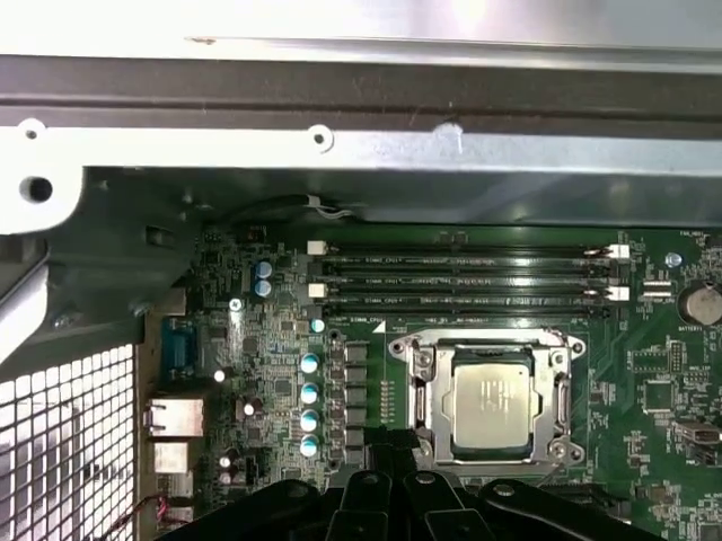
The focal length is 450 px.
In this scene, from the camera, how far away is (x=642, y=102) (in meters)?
0.080

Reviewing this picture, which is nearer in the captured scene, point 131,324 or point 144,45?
point 131,324

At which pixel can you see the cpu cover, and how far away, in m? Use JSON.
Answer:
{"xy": [408, 358], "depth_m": 0.226}

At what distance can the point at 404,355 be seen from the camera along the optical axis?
0.227 metres

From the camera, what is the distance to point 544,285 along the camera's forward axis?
229 millimetres

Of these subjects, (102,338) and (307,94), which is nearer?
(307,94)

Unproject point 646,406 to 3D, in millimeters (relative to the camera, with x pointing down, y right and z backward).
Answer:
(69, 151, -234)

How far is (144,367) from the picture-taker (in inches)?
7.68

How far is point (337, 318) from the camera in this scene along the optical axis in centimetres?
22.7

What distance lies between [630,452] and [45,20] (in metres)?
0.388

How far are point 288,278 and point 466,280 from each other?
9.1 centimetres

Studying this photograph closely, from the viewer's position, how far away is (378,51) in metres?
0.251

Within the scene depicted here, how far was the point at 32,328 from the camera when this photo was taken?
0.093 meters

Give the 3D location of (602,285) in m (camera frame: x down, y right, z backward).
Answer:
(0.005, 0.122, -0.223)

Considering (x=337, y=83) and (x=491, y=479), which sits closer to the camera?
(x=337, y=83)

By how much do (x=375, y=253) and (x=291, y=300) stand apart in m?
0.049

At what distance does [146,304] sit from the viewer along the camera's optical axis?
0.519 ft

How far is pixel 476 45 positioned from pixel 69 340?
247 mm
